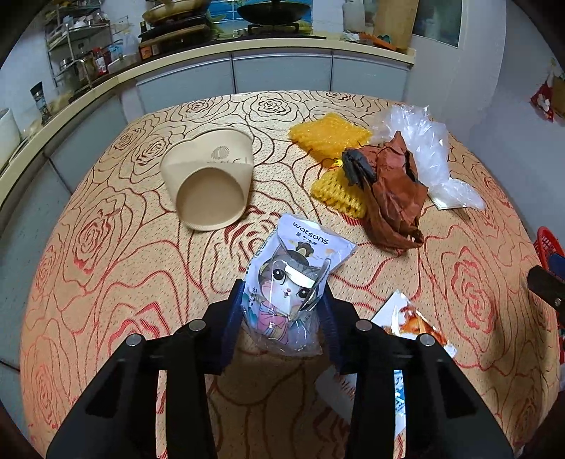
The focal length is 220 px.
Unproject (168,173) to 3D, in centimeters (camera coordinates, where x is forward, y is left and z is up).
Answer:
(14.6, 8.5, 4.4)

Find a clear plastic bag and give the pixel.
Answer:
(423, 148)

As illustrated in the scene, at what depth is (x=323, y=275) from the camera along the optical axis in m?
0.106

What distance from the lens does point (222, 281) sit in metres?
0.137

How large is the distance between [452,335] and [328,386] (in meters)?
0.096

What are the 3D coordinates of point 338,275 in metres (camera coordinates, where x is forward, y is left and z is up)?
(0.138, -0.038, -0.029)

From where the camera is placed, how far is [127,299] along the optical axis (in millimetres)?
125

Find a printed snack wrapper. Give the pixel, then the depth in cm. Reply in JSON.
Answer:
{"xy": [413, 321], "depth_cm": 11.1}

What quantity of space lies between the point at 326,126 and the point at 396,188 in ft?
0.430

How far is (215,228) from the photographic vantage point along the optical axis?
16.0 centimetres

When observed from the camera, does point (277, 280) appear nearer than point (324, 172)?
Yes

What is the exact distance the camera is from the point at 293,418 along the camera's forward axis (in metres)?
0.085

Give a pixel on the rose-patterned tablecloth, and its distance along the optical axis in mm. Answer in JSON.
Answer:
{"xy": [124, 282], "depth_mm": 133}

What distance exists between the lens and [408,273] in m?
0.136

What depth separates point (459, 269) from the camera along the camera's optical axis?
13.3 cm

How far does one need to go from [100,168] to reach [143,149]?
83 millimetres

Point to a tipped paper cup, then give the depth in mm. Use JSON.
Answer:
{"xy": [212, 180], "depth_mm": 133}

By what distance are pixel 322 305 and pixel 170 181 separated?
0.131 meters

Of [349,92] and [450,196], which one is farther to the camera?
[349,92]

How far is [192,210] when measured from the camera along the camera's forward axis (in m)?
0.143

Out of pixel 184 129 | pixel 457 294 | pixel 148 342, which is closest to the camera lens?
pixel 148 342
